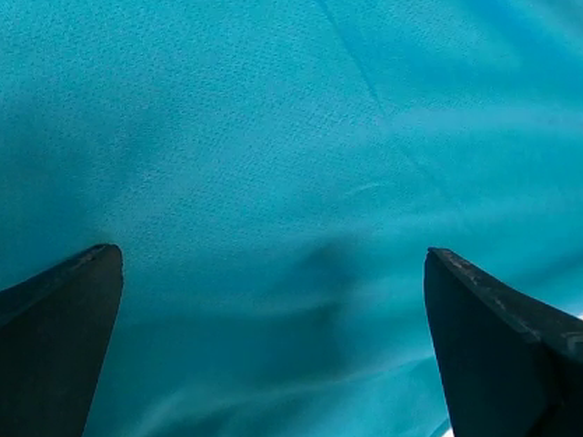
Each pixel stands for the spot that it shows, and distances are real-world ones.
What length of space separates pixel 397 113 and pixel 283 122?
0.149ft

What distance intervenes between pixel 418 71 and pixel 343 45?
0.033 metres

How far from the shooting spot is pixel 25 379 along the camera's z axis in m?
0.099

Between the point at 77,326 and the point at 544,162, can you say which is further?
the point at 544,162

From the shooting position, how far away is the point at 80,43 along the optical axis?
13.7cm

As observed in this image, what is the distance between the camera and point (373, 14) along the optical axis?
0.177 m

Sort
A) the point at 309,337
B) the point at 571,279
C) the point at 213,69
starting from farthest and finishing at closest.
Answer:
the point at 571,279 → the point at 309,337 → the point at 213,69

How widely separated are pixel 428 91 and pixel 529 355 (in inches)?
5.12

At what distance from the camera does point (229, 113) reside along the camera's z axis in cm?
16.0

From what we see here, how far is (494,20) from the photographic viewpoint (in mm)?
203

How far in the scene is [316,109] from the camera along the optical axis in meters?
0.174

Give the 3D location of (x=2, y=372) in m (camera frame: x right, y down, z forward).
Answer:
(-0.048, 0.026, 0.091)

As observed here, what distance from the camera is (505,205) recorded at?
0.745 ft

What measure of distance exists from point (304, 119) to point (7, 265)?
95 millimetres

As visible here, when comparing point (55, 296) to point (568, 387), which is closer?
point (568, 387)

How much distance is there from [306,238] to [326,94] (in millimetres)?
47

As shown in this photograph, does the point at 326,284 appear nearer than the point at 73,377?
No

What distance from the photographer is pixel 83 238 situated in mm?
148

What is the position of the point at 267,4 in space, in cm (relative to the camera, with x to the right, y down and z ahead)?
(-0.7, -6.3, 15.9)

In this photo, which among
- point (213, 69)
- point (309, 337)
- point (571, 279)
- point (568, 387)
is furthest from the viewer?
point (571, 279)

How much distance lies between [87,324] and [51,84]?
0.198 ft

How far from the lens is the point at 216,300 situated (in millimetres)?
170

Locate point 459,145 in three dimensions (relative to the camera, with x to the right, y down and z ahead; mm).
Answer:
(64, -28, 207)
